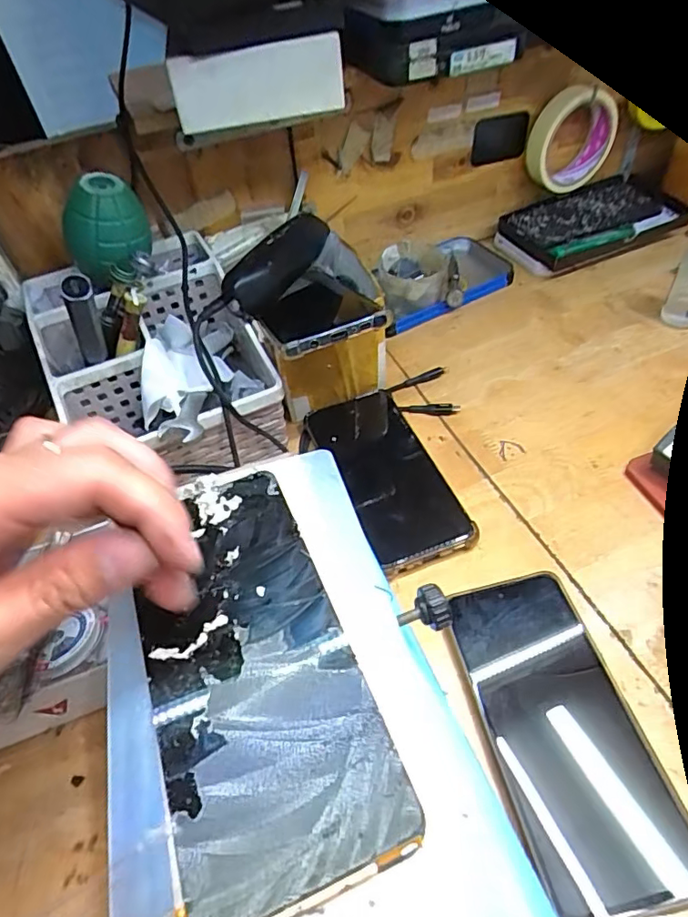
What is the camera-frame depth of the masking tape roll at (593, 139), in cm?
56.0
